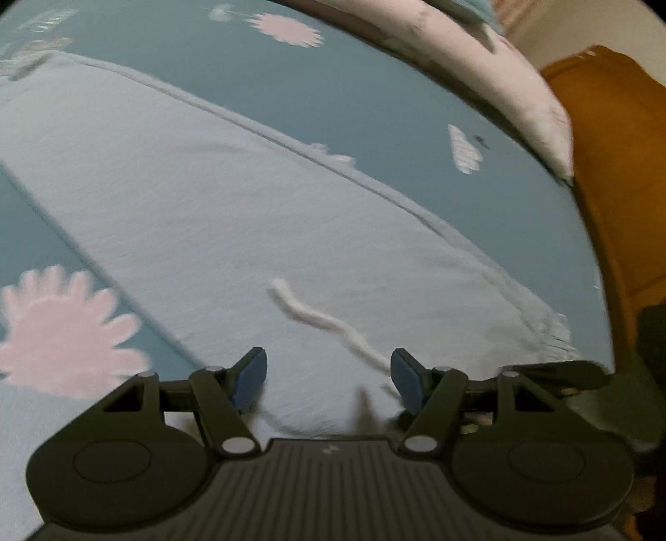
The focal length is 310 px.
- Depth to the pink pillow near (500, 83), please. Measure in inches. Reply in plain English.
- The estimated depth of the pink pillow near (500, 83) from the camera is 21.2 inches.
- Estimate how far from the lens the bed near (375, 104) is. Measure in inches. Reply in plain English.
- From the lens, the bed near (375, 104) is about 16.0 inches away.
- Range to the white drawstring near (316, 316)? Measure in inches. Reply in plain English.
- The estimated depth of the white drawstring near (316, 316) from the camera is 9.5 inches.
